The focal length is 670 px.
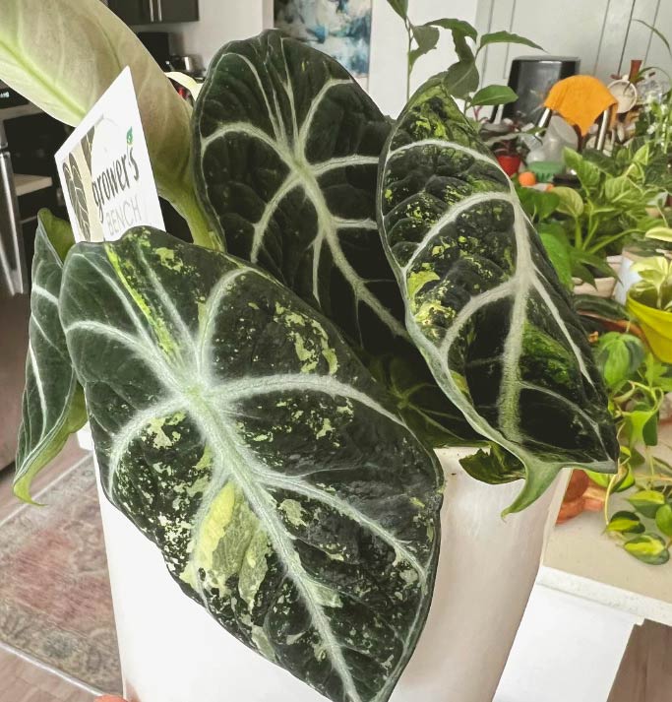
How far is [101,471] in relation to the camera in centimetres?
22

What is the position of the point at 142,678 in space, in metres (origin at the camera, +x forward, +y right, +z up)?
(0.33, -0.10, -0.16)

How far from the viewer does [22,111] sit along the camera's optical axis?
208 centimetres

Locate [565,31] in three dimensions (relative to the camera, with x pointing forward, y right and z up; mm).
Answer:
(4117, 1406, 1956)

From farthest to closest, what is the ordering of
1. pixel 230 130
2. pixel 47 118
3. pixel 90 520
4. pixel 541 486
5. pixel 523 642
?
pixel 47 118, pixel 90 520, pixel 523 642, pixel 230 130, pixel 541 486

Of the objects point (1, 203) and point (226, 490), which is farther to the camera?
point (1, 203)

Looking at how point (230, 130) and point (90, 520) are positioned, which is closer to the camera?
point (230, 130)

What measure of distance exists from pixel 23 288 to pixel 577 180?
5.04 ft

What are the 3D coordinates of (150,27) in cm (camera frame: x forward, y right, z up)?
(354, -98, 171)

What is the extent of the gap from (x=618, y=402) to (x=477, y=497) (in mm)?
533

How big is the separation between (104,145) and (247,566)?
0.18 metres

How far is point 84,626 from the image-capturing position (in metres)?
1.21

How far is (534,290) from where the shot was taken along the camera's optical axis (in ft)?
0.76

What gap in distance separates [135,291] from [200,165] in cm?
8

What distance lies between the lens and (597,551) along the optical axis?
0.65 metres

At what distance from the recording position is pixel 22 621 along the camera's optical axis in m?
1.21

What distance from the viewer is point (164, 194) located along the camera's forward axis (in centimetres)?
31

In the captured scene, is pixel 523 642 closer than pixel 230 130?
No

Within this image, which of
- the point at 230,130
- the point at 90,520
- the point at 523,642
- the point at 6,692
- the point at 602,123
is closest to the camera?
the point at 230,130

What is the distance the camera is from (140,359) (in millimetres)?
206

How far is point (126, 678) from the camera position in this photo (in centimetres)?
37

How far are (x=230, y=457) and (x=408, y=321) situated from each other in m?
0.07

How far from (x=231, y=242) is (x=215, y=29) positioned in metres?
3.82
